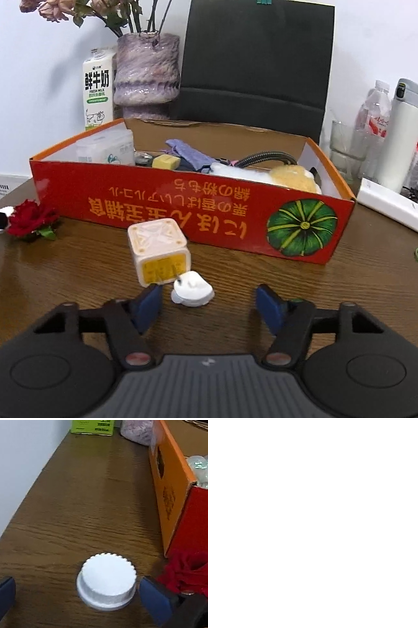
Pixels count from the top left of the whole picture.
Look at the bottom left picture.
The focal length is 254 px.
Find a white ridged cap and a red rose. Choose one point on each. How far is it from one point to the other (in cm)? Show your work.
White ridged cap: pixel (106, 585), depth ~ 16.0 cm
Red rose: pixel (199, 576), depth ~ 14.8 cm
Difference across the image ~ 6.0 cm
Depth difference = 16.0 - 14.8 = 1.2 cm
Distance = sqrt(difference across the image**2 + depth difference**2) = sqrt(6.0**2 + 1.2**2) = 6.1 cm
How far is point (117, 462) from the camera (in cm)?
34.7
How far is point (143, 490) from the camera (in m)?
0.290
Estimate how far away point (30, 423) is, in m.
0.541
